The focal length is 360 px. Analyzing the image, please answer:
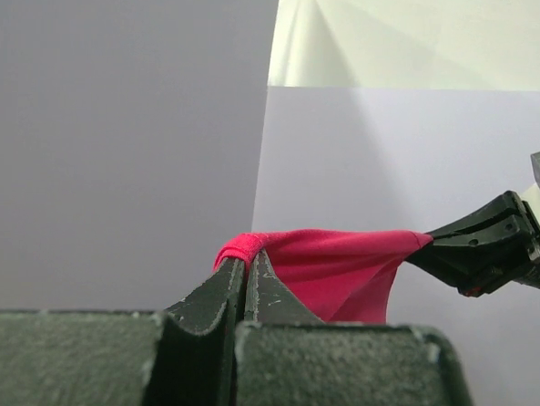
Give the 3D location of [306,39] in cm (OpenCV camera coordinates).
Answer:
(10.5, -46.9, 103.3)

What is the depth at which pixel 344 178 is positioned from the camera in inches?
36.87

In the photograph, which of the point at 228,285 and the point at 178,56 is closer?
the point at 228,285

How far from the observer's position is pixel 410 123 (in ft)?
2.764

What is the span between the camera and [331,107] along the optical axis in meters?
0.974

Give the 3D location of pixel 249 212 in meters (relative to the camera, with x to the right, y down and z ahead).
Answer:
(-0.061, 0.028, 1.076)

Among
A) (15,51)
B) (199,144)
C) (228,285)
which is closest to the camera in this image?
(228,285)

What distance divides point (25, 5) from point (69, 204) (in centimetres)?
33.5

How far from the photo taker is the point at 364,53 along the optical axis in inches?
36.55

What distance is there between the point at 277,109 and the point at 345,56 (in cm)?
24.6

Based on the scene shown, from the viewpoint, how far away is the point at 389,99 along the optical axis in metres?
0.879

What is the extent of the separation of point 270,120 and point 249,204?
0.266 m

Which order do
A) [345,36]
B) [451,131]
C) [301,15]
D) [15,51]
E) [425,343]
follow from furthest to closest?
[301,15]
[345,36]
[451,131]
[15,51]
[425,343]

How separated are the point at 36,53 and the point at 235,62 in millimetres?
492

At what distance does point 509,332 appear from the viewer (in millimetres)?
694

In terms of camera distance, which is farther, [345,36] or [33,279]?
[345,36]

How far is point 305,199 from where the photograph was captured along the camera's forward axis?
1.007 m

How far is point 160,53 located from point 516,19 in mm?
746

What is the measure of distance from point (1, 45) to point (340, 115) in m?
0.731

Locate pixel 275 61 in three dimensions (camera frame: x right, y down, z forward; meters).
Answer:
(0.016, -0.433, 1.102)

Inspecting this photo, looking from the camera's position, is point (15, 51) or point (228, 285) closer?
point (228, 285)

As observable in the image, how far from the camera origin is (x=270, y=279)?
0.103 m

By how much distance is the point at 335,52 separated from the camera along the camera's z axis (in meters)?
0.977
